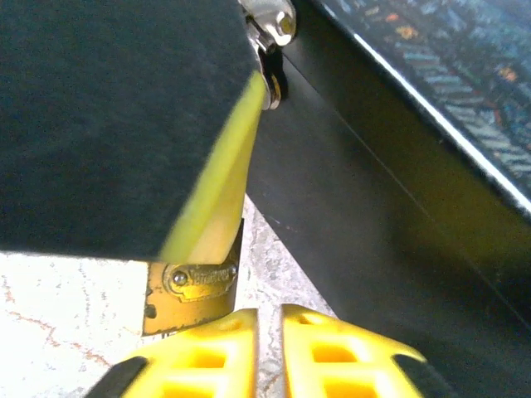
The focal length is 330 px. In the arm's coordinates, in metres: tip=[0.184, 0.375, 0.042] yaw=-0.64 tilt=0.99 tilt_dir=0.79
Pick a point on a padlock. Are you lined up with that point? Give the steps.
Padlock: at (189, 290)
Going straight down, the gripper lands at: (255, 334)
Error right in the picture: about -0.023 m
Error up in the picture: about 0.003 m
Picture right, in the arm's axes = (cos(yaw), sin(yaw)) = (cos(-0.64), sin(-0.64)) = (0.802, -0.597)
Picture up, in the arm's axes = (-sin(yaw), cos(yaw)) = (0.597, 0.802)
Move = error right * picture right + error up * picture up = -0.023 * (0.802, -0.597) + 0.003 * (0.597, 0.802) = (-0.017, 0.016) m
Target = tip + move = (0.184, 0.375) + (-0.017, 0.016) = (0.167, 0.391) m
Length of the move = sqrt((-0.017)^2 + 0.016^2) = 0.023 m
Lined up (within 0.02 m)? 0.023 >= 0.02, so no
